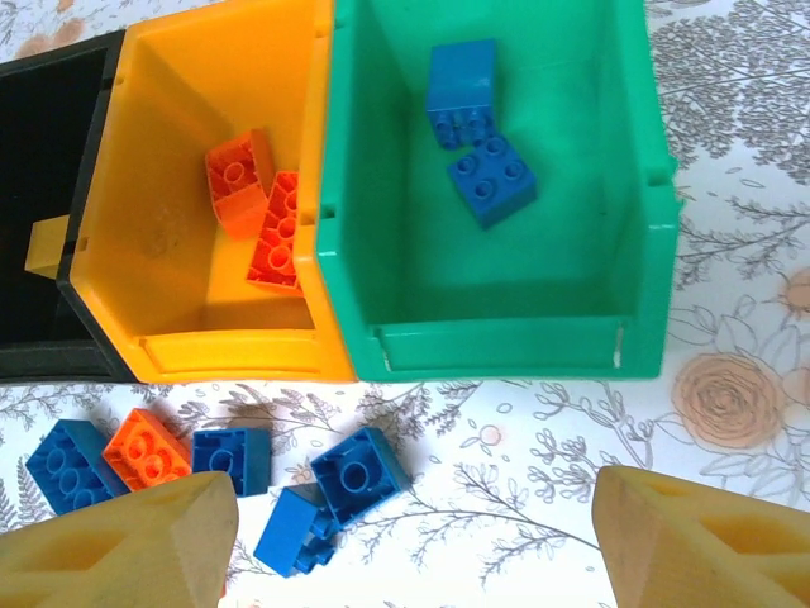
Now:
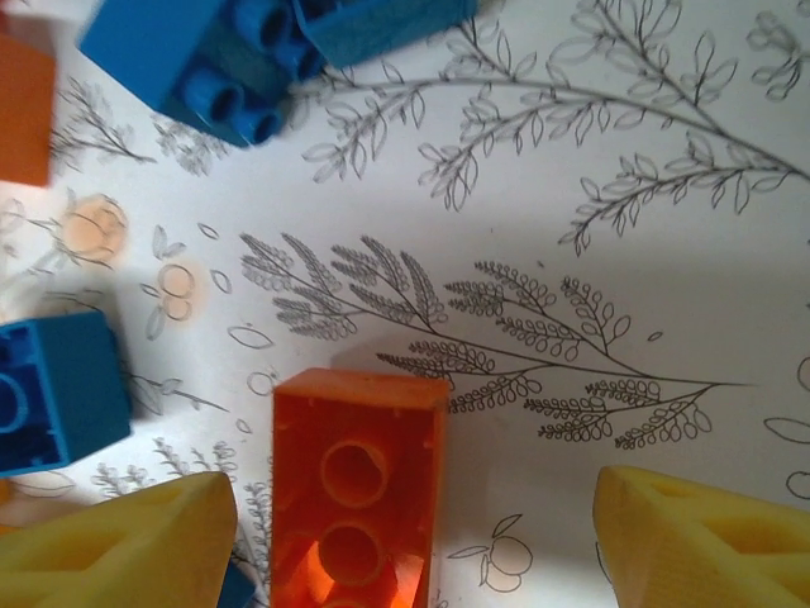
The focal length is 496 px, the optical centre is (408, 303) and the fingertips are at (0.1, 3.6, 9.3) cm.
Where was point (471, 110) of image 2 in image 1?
[420, 528]
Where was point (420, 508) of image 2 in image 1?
out of view
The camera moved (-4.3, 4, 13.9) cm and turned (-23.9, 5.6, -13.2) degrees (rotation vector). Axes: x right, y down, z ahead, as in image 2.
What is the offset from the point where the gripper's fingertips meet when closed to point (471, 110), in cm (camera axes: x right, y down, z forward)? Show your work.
Match in image 1: (420, 528)
Lens distortion: small
With the camera's turn undone = (420, 528) rotated by (23.9, -5.6, 13.2) degrees = (348, 301)
Disparity in y = 301 - 110 = 191 px
Pixels from centre = 301 - 303 = -2 px
Depth = (focal length * move down - pixels from centre * move ahead) / disparity = (496 * 4 - (-2) * 13.9) / 191 = (1984 - (-27.8)) / 191 = 2011.8 / 191 = 10.5 cm
Right of the camera = (x - centre x) * depth / focal length = (471 - 408) * 10.5 / 496 = 1.3 cm
Down from the camera = (y - centre y) * depth / focal length = (110 - 303) * 10.5 / 496 = -4.1 cm
From the fingertips = (right, down, depth) - fingertips = (1.3, -4.1, 10.5) - (0.1, 3.6, 9.3) = (1.2, -7.7, 1.2) cm
Between the fingers? no
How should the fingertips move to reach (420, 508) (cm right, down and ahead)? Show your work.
Match in image 1: out of view, so can't triangulate
Depth: about 9.7 cm
Right of the camera = (x - centre x) * depth / focal length = (420 - 408) * 9.7 / 496 = 0.2 cm
Down from the camera = (y - centre y) * depth / focal length = (508 - 303) * 9.7 / 496 = 4.0 cm
From the fingertips = (right, down, depth) - fingertips = (0.2, 4.0, 9.7) - (0.1, 3.6, 9.3) = (0.1, 0.4, 0.4) cm
Between the fingers? yes
